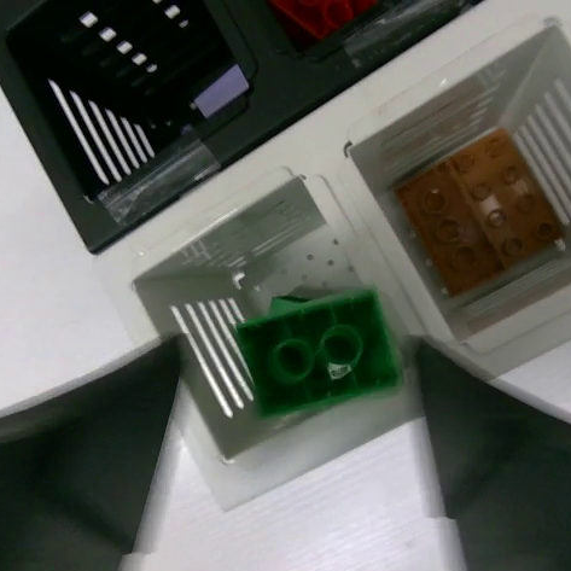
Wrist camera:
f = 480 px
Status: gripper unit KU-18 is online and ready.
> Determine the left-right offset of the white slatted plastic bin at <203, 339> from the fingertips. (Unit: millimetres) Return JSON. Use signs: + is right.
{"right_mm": -42}
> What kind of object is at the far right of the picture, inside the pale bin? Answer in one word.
Bricks
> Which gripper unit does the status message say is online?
KU-18
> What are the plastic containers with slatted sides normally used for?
Storing and sorting small items
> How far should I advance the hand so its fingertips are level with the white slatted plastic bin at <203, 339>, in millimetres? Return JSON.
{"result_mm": 30}
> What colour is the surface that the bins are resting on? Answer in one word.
White
